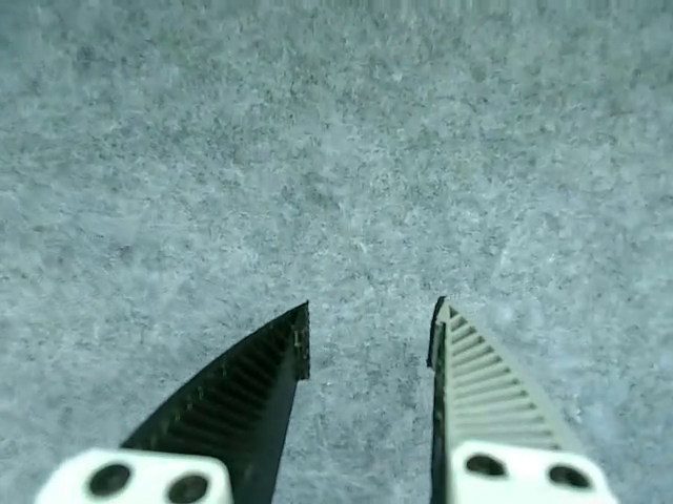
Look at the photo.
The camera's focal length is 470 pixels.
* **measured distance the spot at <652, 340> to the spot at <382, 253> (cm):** 10
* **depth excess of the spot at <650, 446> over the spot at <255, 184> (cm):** 3
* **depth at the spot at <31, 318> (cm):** 15
